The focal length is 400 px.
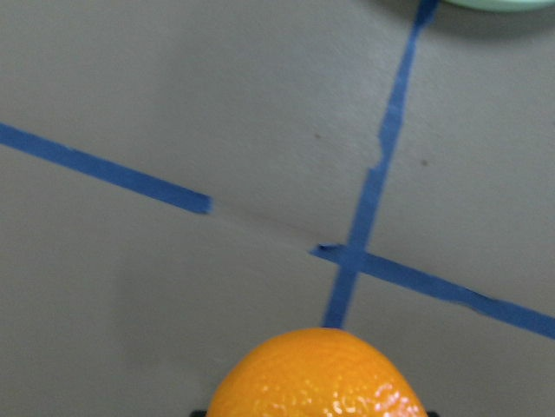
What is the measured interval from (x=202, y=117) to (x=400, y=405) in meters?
0.151

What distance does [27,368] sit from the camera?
179 mm

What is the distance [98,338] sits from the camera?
0.182m

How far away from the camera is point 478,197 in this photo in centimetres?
19.9

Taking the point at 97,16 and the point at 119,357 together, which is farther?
the point at 97,16

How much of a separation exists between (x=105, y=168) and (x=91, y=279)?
0.053 m

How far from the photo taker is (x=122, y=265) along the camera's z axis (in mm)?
187

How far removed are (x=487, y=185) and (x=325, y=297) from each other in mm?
99

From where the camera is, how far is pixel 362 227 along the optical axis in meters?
0.194

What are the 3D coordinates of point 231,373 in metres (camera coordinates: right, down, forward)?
(-0.018, 0.062, 0.151)

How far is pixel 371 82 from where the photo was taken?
0.207m

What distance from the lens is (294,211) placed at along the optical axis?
19.4cm

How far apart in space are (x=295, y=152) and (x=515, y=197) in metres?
0.112

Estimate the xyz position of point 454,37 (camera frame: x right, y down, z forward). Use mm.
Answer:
(94, -90, 212)

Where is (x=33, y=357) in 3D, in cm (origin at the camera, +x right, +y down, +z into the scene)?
(-11.0, 6.7, 18.0)

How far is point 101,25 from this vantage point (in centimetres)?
20.6

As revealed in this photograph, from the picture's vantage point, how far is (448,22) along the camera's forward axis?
0.214 meters

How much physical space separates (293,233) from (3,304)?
0.137 m

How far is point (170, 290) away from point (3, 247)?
0.266 ft

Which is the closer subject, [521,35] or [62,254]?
[62,254]

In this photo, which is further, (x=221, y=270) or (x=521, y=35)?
(x=521, y=35)
